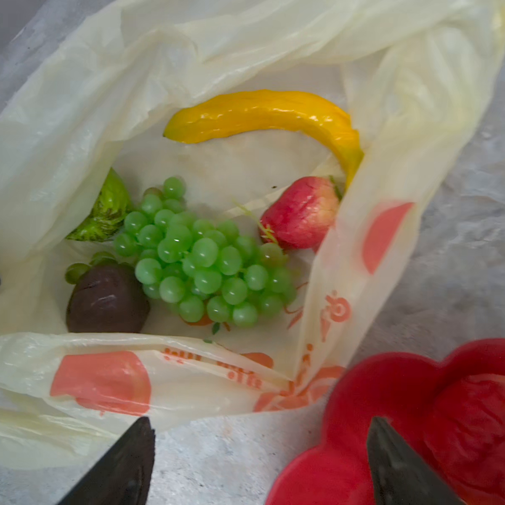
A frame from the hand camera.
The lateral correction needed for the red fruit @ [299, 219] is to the right.
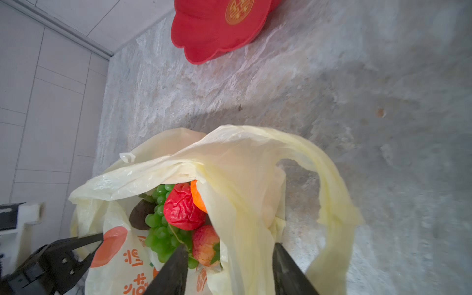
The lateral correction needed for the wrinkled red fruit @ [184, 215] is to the left.
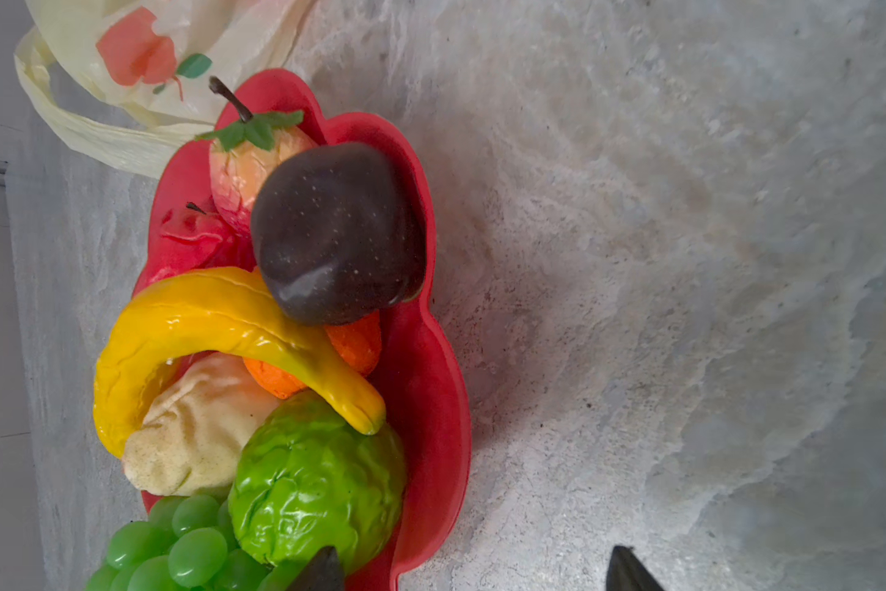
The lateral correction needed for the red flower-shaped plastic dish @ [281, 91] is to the left.
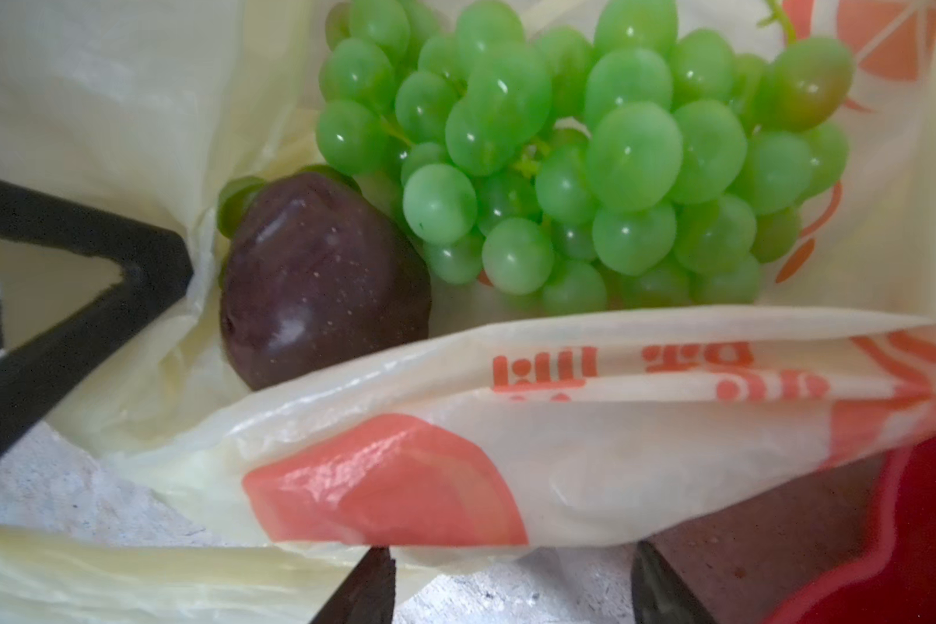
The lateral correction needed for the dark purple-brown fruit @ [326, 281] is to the left.
